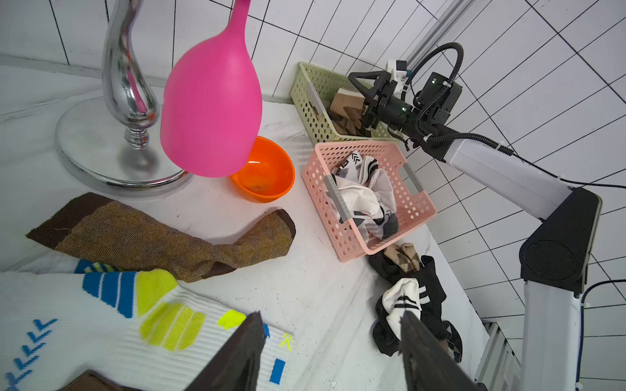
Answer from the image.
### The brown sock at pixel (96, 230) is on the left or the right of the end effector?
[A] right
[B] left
[B]

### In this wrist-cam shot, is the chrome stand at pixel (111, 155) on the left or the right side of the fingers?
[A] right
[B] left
[B]

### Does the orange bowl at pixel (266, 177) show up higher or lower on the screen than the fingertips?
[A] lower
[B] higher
[B]

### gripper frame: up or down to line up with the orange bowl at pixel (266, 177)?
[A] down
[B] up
[A]

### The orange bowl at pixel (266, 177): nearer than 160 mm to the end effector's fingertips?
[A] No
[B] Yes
[A]

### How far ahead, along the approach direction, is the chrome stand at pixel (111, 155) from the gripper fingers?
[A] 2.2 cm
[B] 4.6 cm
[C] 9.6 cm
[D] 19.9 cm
[D]

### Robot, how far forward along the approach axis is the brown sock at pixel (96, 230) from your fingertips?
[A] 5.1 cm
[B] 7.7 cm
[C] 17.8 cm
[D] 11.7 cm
[D]

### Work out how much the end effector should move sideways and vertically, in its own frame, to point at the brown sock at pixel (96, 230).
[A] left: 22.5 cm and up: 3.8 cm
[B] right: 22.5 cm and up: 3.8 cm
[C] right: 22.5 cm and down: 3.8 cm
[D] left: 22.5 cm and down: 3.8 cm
[D]

